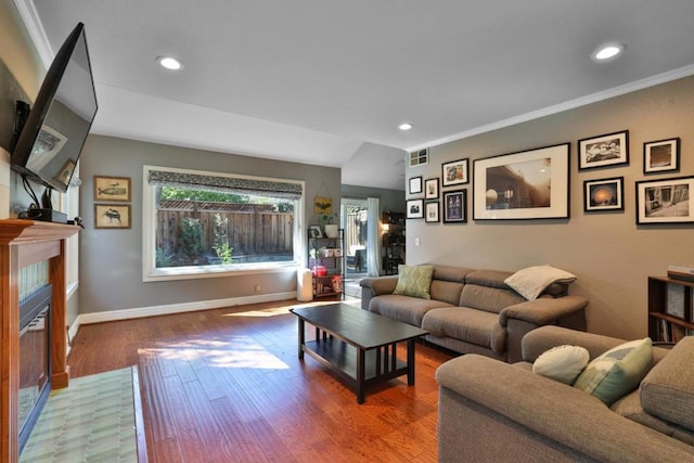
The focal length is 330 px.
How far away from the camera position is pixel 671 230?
8.04 ft

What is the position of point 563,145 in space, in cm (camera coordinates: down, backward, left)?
(-80, -304, -202)

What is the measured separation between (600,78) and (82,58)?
135 inches

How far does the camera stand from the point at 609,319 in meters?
2.78

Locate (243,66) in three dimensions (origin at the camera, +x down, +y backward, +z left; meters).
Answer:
(-1.18, -2.33, 0.74)

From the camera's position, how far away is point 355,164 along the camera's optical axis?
6930 millimetres

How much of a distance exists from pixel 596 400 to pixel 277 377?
2.20 metres

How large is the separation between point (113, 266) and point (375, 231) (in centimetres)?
563

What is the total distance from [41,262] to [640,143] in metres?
4.54

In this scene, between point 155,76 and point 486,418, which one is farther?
point 155,76

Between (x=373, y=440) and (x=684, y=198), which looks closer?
(x=373, y=440)

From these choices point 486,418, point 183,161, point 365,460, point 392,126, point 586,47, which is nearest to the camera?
point 486,418

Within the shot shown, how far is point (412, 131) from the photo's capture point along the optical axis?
3.88 meters

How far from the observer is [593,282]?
113 inches

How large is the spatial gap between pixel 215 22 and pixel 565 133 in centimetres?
306

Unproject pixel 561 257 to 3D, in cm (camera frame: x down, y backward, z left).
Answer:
(25, -309, -203)

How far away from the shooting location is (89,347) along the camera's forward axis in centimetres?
329

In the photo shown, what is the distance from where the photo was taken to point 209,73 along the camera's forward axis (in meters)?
2.42

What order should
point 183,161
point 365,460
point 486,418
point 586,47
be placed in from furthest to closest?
point 183,161 → point 586,47 → point 365,460 → point 486,418

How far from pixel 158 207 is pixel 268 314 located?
218 cm

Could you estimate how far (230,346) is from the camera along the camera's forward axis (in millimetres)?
3361

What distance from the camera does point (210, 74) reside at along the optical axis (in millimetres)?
2439

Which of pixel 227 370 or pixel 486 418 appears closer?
pixel 486 418
